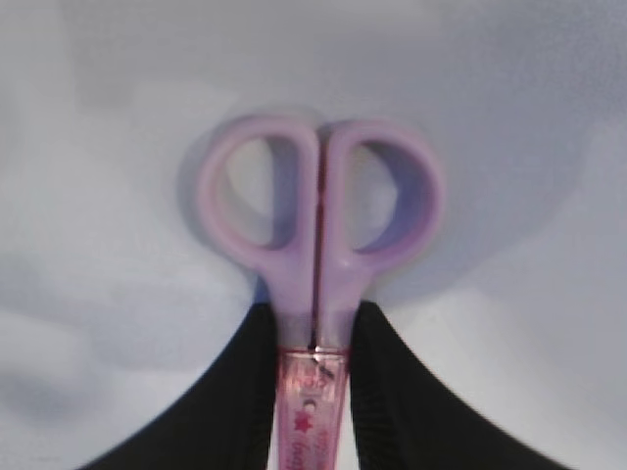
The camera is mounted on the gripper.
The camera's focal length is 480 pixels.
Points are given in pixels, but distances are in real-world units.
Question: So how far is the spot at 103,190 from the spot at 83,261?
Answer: 19 mm

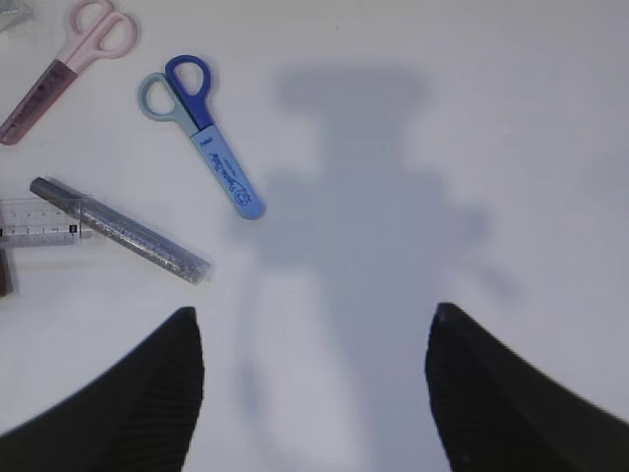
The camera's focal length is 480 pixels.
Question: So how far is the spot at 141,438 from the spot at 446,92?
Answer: 292 mm

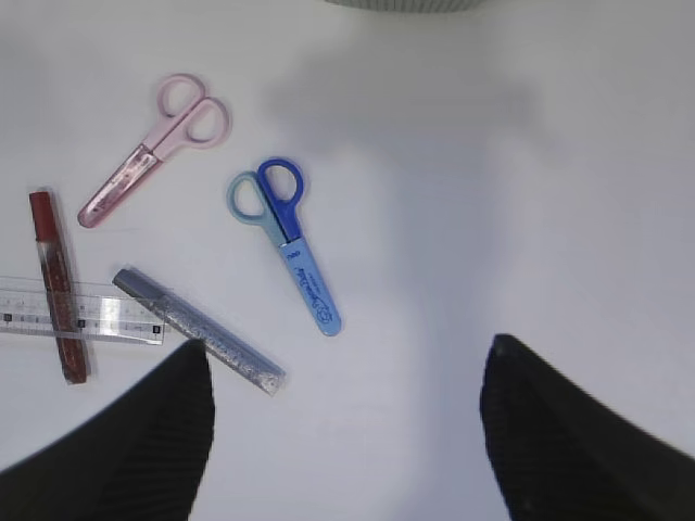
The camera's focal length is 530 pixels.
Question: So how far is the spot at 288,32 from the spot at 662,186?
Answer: 262 mm

